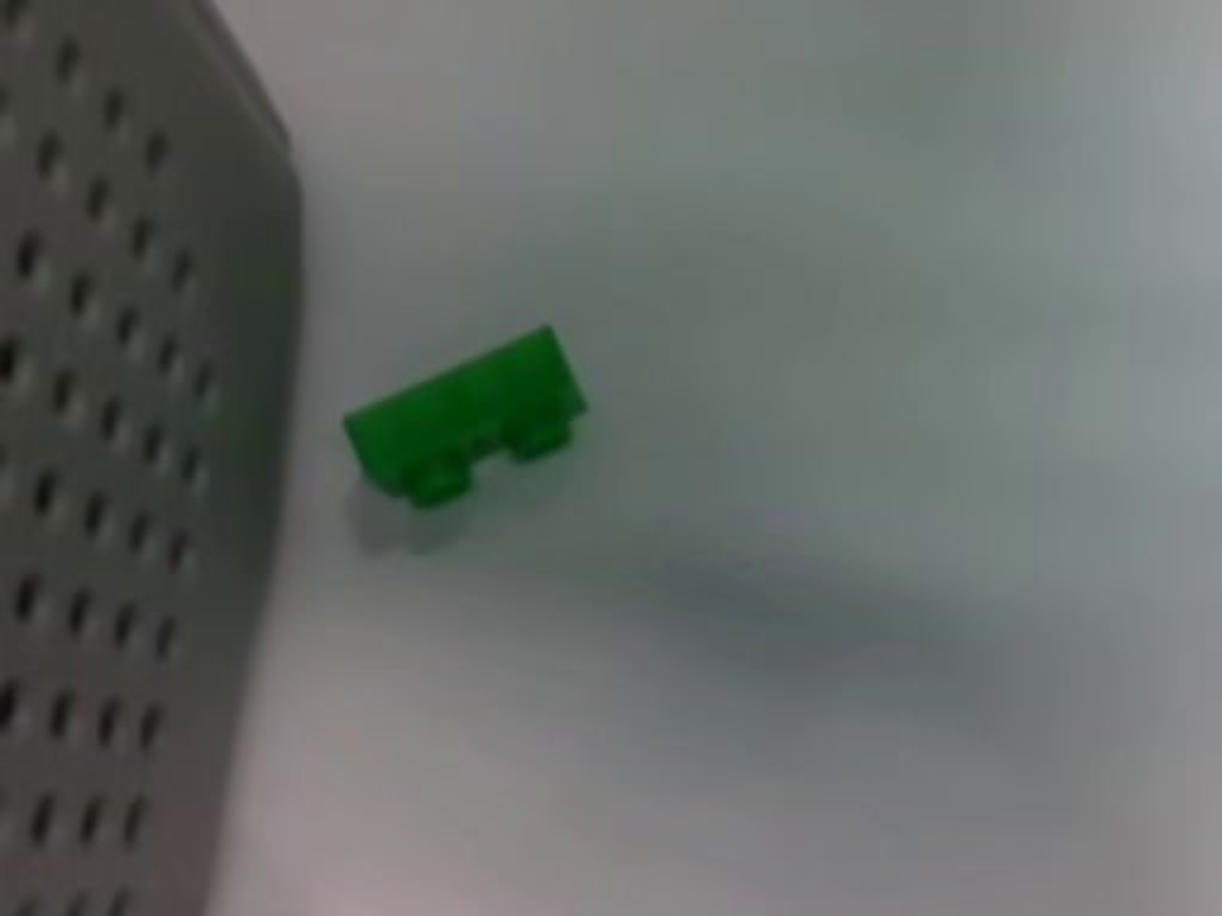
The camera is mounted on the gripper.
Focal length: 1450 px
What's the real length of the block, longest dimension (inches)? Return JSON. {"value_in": 1.2}
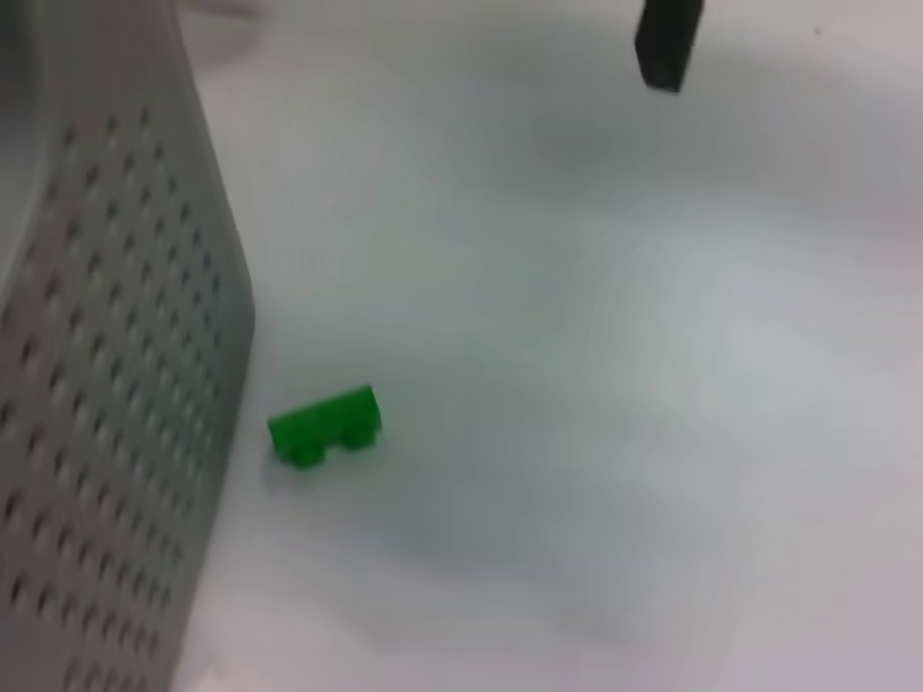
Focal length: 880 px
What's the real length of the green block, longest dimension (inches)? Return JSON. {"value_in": 1.2}
